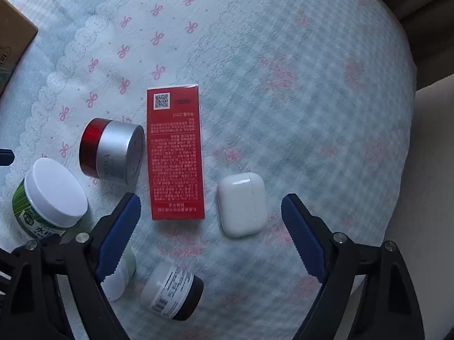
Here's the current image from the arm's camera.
- If something were placed exactly halfway between the dark cap at (x=191, y=299) and the white lid, would it appear to the left of the dark cap at (x=191, y=299)? Return JSON.
- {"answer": "yes"}
- After turning the image a quarter turn counterclockwise, would the dark cap at (x=191, y=299) sit above or below the white lid? Return JSON.
- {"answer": "above"}
- Pulling a blind down over this picture from the top, which disappears first: the white lid or the dark cap at (x=191, y=299)? Return JSON.
- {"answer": "the white lid"}
